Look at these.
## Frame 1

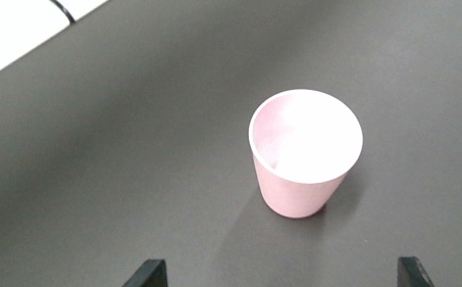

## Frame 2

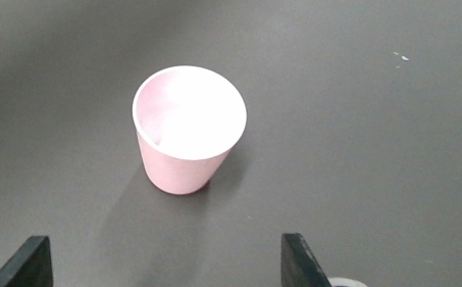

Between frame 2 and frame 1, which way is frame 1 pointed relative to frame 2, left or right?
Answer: left
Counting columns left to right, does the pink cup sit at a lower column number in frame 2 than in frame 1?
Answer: yes
